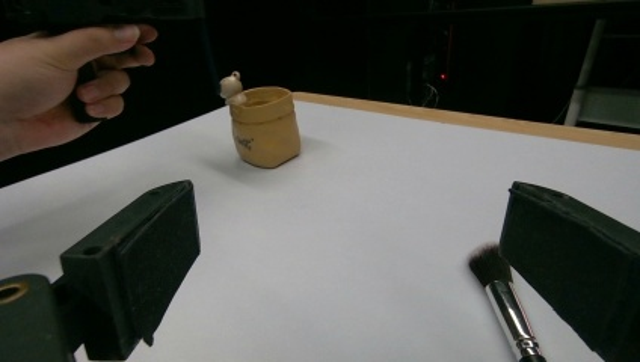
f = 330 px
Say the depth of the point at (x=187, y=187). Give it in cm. 8.7
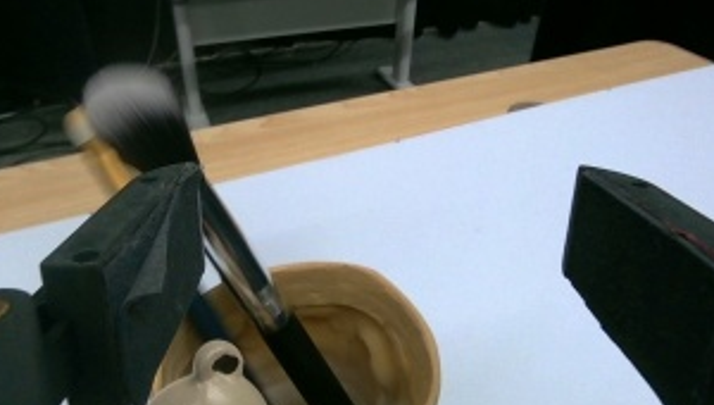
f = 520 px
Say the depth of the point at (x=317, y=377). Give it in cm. 15.1
